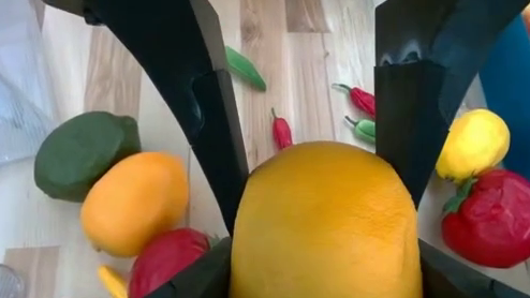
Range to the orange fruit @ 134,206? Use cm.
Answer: It's 22.2 centimetres away.
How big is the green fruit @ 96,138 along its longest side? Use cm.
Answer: I'd guess 7.5 centimetres.
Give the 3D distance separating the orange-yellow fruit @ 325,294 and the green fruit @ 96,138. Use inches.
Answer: The distance is about 8.9 inches.
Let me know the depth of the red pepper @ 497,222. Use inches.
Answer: 8.8 inches.
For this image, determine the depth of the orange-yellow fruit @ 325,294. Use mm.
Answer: It's 74 millimetres away.
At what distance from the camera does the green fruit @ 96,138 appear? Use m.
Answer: The depth is 0.240 metres.
